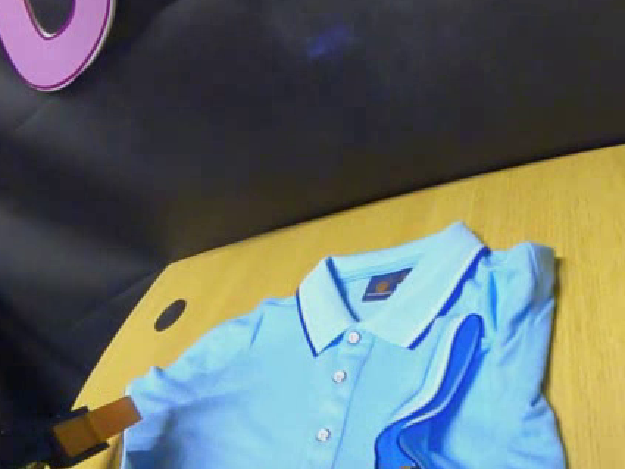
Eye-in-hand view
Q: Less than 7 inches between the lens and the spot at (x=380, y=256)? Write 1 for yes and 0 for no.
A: 0
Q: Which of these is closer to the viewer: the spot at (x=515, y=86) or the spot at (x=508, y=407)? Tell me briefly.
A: It's the spot at (x=508, y=407).
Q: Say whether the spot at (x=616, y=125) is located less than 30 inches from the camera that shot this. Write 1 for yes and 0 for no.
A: 1
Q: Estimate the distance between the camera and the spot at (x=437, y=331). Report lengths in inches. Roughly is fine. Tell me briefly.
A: Close to 11 inches.
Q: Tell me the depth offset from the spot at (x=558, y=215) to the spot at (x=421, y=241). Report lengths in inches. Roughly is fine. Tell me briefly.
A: 2 inches.
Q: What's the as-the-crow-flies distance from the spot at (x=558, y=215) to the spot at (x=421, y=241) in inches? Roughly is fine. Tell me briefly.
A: Close to 5 inches.
